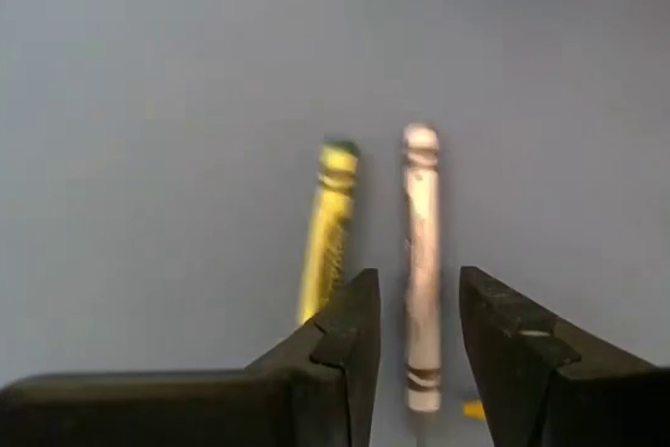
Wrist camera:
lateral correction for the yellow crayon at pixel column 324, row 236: Left.
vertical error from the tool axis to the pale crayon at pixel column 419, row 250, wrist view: Up: 1.0 centimeters.
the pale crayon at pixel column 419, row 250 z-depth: 11.0 centimeters.
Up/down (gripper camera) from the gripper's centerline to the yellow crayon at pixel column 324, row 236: Up.
